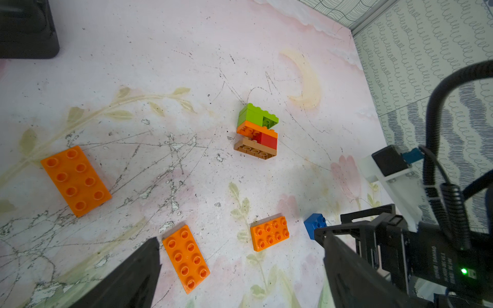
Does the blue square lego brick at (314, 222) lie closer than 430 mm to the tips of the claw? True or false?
True
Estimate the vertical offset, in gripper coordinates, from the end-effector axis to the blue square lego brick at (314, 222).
157 mm down
